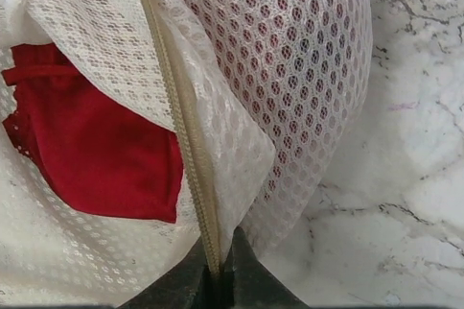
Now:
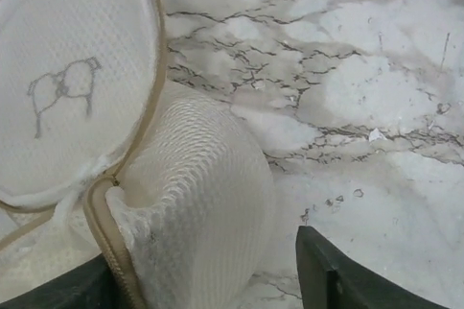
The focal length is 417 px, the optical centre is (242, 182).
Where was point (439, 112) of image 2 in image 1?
out of view
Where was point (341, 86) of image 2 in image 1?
out of view
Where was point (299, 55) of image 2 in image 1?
out of view
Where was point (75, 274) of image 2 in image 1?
on the gripper
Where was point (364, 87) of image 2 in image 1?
out of view
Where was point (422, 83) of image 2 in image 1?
out of view
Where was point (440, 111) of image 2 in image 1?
out of view
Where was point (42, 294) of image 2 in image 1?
on the gripper
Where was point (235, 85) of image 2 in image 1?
out of view
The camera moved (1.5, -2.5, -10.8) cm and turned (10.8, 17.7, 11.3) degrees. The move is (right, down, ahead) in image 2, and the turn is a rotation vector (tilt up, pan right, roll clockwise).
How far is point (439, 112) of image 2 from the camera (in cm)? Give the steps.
Match in image 1: out of view, so can't triangulate
Depth ≈ 25.1 cm
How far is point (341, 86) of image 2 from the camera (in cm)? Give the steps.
Match in image 1: out of view, so can't triangulate
Depth ≈ 25.6 cm
